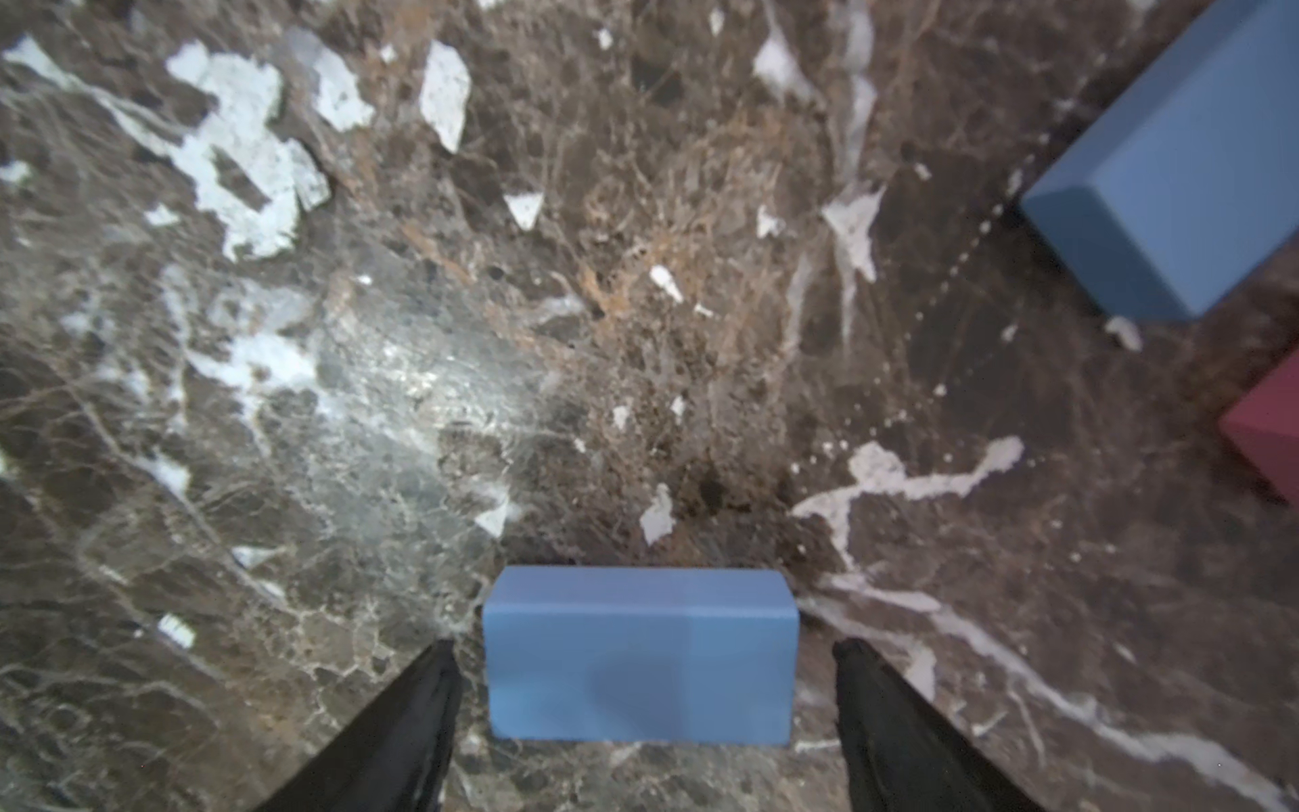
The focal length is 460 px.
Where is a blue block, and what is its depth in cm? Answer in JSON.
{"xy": [624, 652], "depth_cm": 8.7}
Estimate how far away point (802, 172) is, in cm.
8.3
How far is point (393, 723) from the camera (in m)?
0.07
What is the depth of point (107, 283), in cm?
9.0
